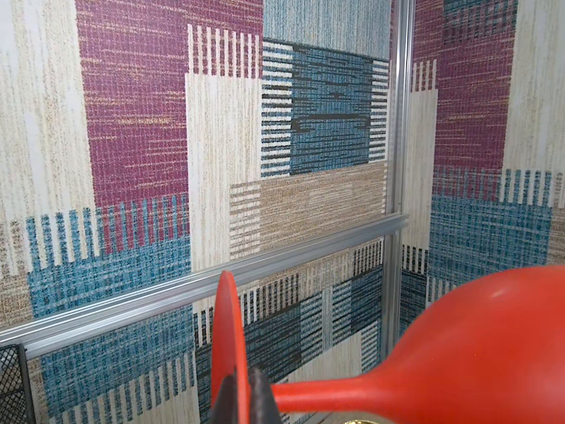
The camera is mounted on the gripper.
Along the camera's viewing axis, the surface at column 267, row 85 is 22.1 inches out.
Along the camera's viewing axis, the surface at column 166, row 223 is 18.9 inches out.
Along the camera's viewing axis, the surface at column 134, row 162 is 16.9 inches out.
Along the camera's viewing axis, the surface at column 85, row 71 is 14.6 inches out.
